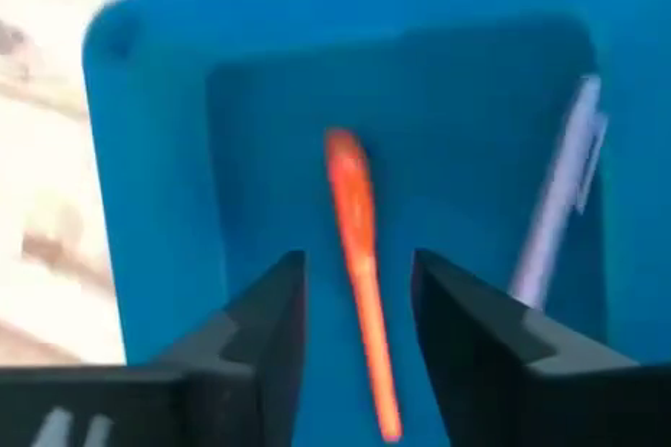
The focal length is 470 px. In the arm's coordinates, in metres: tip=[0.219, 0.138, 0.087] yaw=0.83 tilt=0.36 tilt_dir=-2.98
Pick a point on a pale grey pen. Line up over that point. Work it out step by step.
Pale grey pen: pixel (559, 195)
Going straight down, the gripper lands at: (409, 198)
Error right in the picture ~ 0.061 m
Error up in the picture ~ 0.004 m
Picture right, in the arm's axes = (cos(yaw), sin(yaw)) = (cos(0.83), sin(0.83)) = (0.675, 0.738)
Picture up, in the arm's axes = (-sin(yaw), cos(yaw)) = (-0.738, 0.675)
Move = error right * picture right + error up * picture up = 0.061 * (0.675, 0.738) + 0.004 * (-0.738, 0.675) = (0.038, 0.048) m
Target = tip + move = (0.219, 0.138) + (0.038, 0.048) = (0.257, 0.186) m
Length of the move = sqrt(0.038**2 + 0.048**2) = 0.061 m
Lined up to begin with (within 0.02 m)? 0.061 >= 0.02, so no
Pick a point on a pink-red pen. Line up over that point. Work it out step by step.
Pink-red pen: pixel (358, 274)
Going straight down, the gripper lands at: (409, 198)
Error right in the picture ~ -0.018 m
Error up in the picture ~ -0.030 m
Picture right, in the arm's axes = (cos(yaw), sin(yaw)) = (cos(0.83), sin(0.83)) = (0.675, 0.738)
Picture up, in the arm's axes = (-sin(yaw), cos(yaw)) = (-0.738, 0.675)
Move = error right * picture right + error up * picture up = -0.018 * (0.675, 0.738) + (-0.030) * (-0.738, 0.675) = (0.010, -0.034) m
Target = tip + move = (0.219, 0.138) + (0.010, -0.034) = (0.229, 0.104) m
Length of the move = sqrt(0.010**2 + (-0.034)**2) = 0.035 m
Lined up to begin with (within 0.02 m)? 0.035 >= 0.02, so no
